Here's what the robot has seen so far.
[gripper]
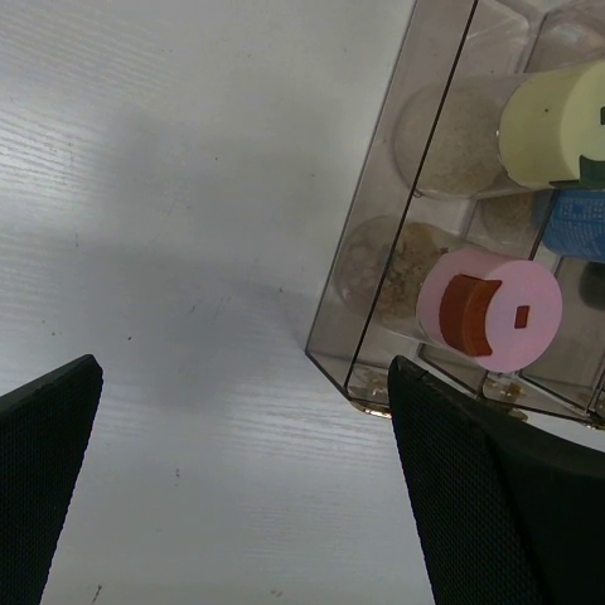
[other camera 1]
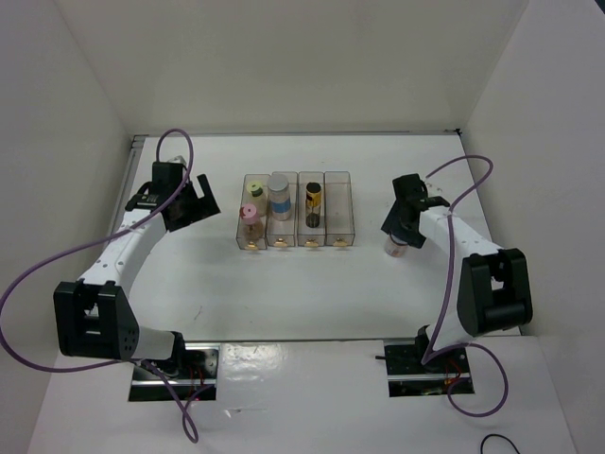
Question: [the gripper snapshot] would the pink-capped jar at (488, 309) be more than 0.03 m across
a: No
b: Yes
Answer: b

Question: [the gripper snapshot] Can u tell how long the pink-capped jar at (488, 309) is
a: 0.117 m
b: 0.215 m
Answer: a

